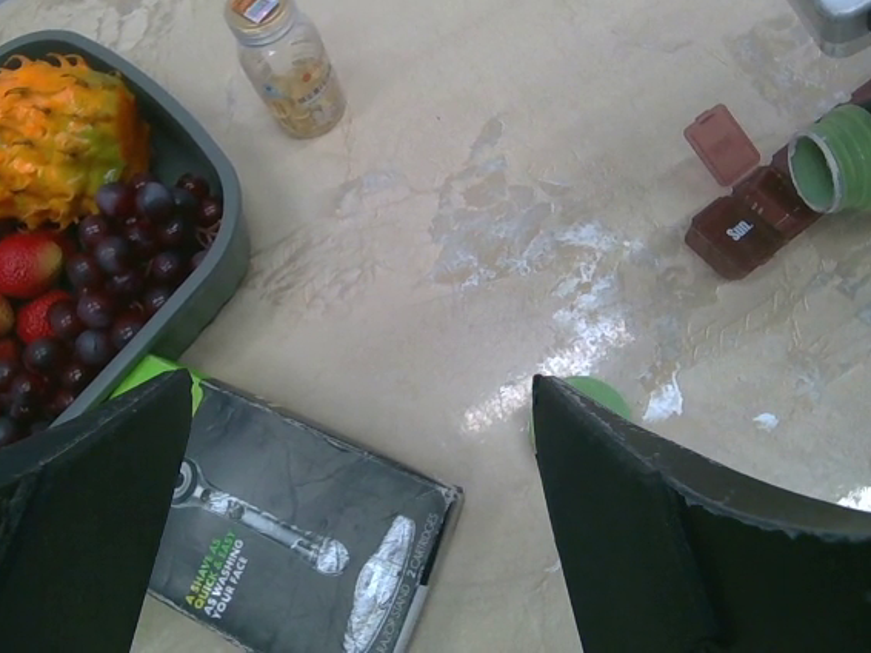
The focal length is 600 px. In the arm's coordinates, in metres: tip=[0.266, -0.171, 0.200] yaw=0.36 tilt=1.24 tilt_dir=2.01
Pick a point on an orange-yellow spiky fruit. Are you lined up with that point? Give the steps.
Orange-yellow spiky fruit: pixel (45, 137)
Where the gripper would land, going straight down: (450, 466)
Gap right in the picture ≈ -0.205 m
Gap up in the picture ≈ 0.168 m
Picture right, in the arm's axes = (cos(yaw), sin(yaw)) = (cos(0.36), sin(0.36)) = (0.936, 0.352)
Picture up, in the arm's axes = (-sin(yaw), cos(yaw)) = (-0.352, 0.936)
Move = gap right * picture right + gap up * picture up = -0.205 * (0.936, 0.352) + 0.168 * (-0.352, 0.936) = (-0.251, 0.085) m
Target = tip + move = (0.266, -0.171) + (-0.251, 0.085) = (0.015, -0.086) m
Distance to move = sqrt((-0.251)^2 + 0.085^2) = 0.265 m
Lined up (within 0.02 m)? 0.265 >= 0.02, so no
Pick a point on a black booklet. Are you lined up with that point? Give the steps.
Black booklet: pixel (299, 530)
Where the gripper would land, going straight down: (450, 466)
Gap right in the picture ≈ -0.063 m
Gap up in the picture ≈ -0.032 m
Picture right, in the arm's axes = (cos(yaw), sin(yaw)) = (cos(0.36), sin(0.36)) = (0.936, 0.352)
Picture up, in the arm's axes = (-sin(yaw), cos(yaw)) = (-0.352, 0.936)
Move = gap right * picture right + gap up * picture up = -0.063 * (0.936, 0.352) + (-0.032) * (-0.352, 0.936) = (-0.048, -0.052) m
Target = tip + move = (0.266, -0.171) + (-0.048, -0.052) = (0.218, -0.223) m
Distance to move = sqrt((-0.048)^2 + (-0.052)^2) = 0.071 m
Lined up (within 0.02 m)? 0.071 >= 0.02, so no
